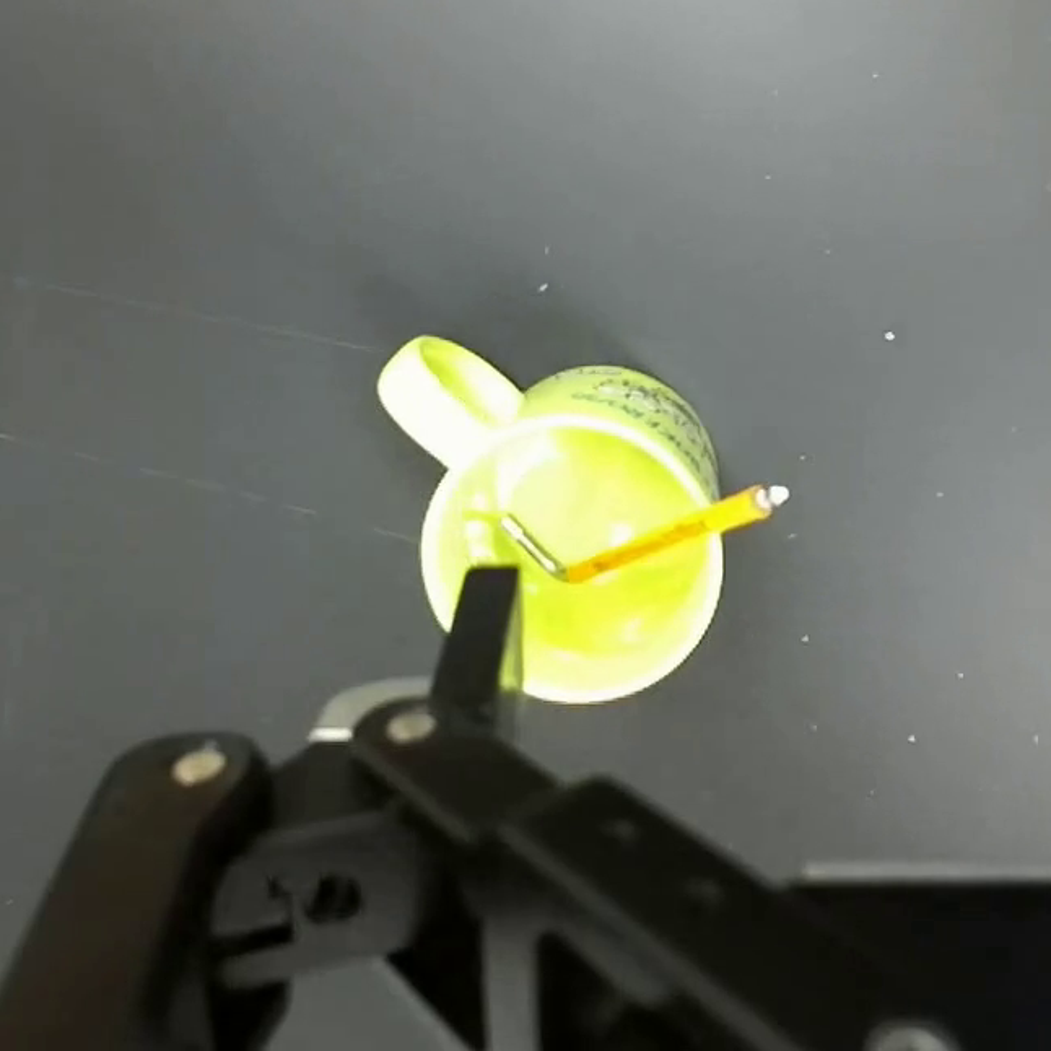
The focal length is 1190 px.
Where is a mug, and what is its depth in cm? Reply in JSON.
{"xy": [607, 477], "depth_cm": 41.0}
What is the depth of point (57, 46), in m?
0.41
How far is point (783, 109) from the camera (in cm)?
39.7
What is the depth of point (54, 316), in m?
0.43
